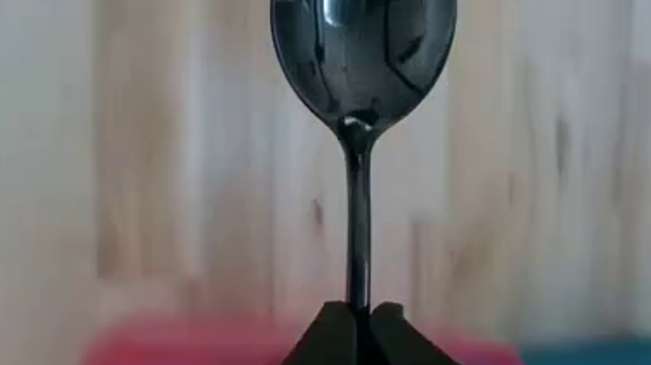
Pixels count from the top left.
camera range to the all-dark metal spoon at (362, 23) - 117 millimetres
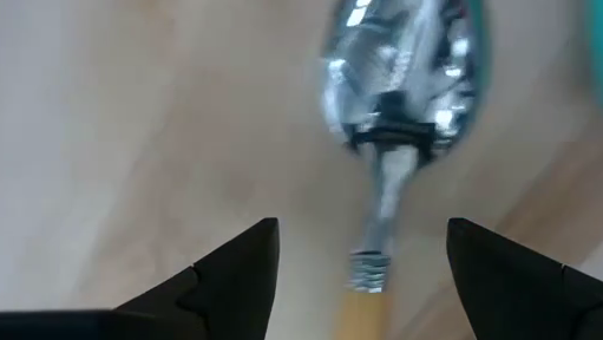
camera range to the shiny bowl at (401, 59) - 94 millimetres
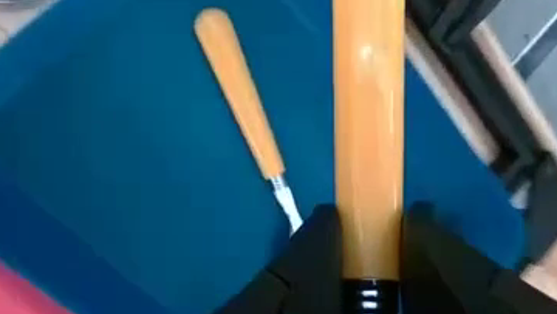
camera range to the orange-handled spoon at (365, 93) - 102 millimetres
